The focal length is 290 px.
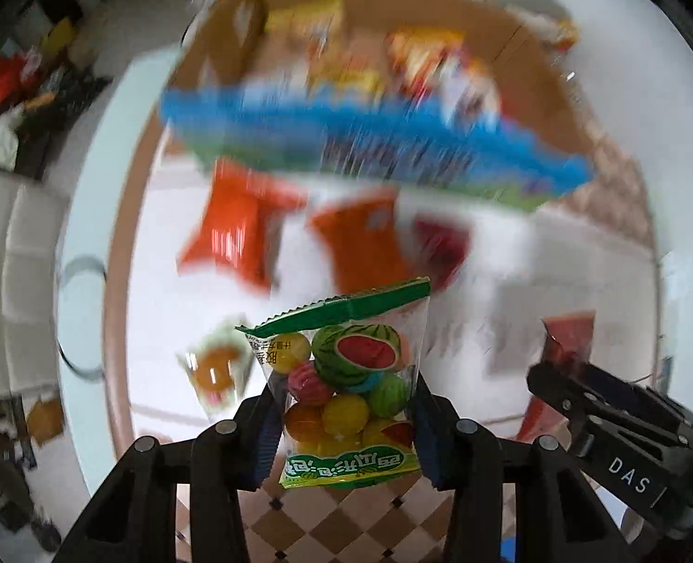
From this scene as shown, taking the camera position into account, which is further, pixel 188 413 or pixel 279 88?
pixel 279 88

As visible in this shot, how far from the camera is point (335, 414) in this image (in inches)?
3.56

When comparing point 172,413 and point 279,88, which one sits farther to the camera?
point 279,88

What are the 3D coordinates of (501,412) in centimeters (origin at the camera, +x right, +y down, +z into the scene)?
(17.0, 14.0, 25.5)

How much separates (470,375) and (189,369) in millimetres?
268

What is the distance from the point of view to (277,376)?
3.75 inches

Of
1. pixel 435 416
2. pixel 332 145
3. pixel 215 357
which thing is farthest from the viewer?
pixel 215 357

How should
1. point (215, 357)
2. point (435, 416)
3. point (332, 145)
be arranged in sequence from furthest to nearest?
1. point (215, 357)
2. point (332, 145)
3. point (435, 416)

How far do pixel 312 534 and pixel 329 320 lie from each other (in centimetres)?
28.7

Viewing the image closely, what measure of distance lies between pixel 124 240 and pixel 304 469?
276 mm

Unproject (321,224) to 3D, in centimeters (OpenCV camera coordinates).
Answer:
(-2.0, -4.8, 23.5)

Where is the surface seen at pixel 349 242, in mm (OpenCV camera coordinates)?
(3, -31, 229)

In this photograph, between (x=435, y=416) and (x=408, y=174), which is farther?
(x=408, y=174)

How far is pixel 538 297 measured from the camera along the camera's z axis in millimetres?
274

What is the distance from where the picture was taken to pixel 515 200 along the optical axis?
245mm

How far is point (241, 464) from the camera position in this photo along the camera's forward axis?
63mm

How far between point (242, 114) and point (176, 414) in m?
0.256

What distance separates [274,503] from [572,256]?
18.11 inches

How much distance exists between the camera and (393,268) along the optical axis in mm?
235

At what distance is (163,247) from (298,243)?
0.132 m

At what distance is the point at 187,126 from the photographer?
0.152 m

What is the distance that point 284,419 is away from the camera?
0.095 m

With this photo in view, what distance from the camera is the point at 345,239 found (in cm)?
22.9
